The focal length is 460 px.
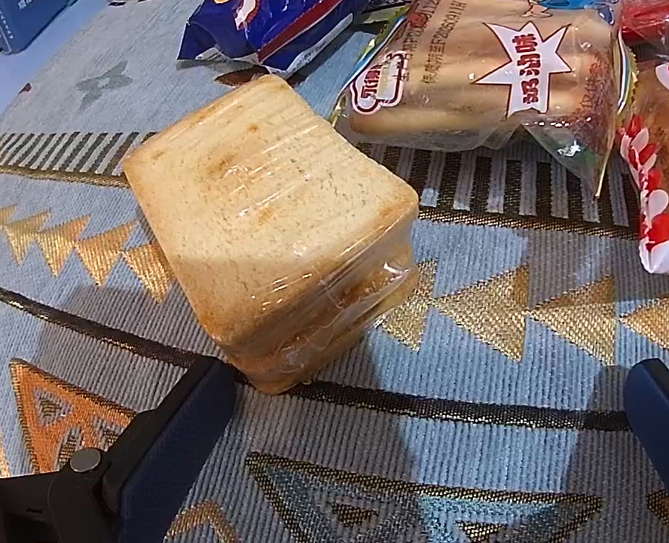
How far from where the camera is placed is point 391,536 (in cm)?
9.6

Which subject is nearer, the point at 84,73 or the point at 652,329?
the point at 652,329

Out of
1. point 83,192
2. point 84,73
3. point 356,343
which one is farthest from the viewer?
point 84,73

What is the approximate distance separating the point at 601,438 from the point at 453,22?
4.79 inches

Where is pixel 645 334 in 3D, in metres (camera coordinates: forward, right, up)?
(0.109, 0.086, -0.020)

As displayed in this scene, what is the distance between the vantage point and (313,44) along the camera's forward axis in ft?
0.562

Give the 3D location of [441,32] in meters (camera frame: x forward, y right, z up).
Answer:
(0.116, 0.028, 0.068)

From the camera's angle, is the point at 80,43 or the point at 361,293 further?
the point at 80,43

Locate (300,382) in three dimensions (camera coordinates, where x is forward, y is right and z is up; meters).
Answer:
(0.121, -0.010, -0.030)

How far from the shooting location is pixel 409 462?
0.105 m

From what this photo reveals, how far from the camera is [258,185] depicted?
11.3 centimetres

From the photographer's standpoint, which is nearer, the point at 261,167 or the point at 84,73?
the point at 261,167

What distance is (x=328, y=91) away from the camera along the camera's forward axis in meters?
0.185

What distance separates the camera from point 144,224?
159 millimetres

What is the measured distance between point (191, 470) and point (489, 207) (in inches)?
4.49

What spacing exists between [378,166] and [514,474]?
8.3cm

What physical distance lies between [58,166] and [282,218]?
0.491 ft

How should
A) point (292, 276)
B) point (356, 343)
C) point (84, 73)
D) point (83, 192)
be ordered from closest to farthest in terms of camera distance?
point (292, 276), point (356, 343), point (83, 192), point (84, 73)

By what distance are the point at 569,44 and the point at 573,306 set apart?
0.074 metres

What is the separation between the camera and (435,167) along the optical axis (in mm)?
152

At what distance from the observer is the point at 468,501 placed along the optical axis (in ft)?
0.320

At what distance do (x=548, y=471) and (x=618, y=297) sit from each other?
5.6 centimetres

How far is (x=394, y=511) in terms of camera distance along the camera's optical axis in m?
0.100
